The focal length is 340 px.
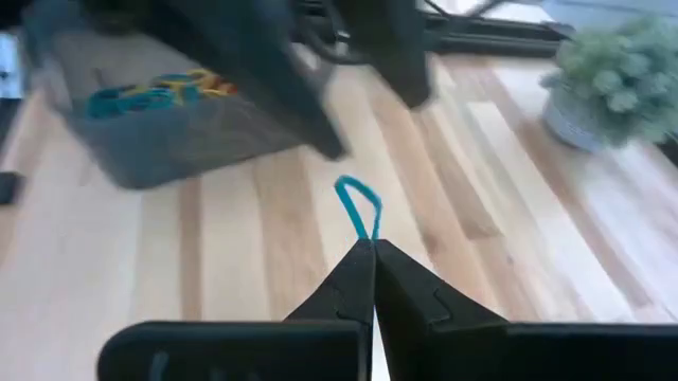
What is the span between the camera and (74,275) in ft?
0.731

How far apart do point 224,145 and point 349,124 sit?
0.473 feet

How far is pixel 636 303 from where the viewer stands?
307 mm

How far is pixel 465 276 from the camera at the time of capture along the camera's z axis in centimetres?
28.5

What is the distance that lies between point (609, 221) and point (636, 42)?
17.9 cm

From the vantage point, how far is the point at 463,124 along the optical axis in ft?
1.327

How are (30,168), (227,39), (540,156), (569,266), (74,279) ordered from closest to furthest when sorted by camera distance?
(227,39) < (74,279) < (30,168) < (569,266) < (540,156)

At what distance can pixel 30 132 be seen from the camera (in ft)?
0.910

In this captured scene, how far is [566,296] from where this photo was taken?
0.966 feet

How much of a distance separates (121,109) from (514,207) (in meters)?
0.382

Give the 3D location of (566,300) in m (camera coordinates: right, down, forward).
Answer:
(0.194, 0.093, 0.293)

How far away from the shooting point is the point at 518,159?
0.390 m

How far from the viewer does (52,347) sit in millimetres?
198

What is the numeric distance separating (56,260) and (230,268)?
0.365ft

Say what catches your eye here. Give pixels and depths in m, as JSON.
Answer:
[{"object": "shallow dark grey plastic bin", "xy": [160, 131], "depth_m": 0.226}]

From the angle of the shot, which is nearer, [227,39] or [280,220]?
[227,39]

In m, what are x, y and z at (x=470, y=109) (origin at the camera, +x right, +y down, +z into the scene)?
(0.162, -0.103, 0.426)

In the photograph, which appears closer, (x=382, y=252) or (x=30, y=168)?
(x=382, y=252)
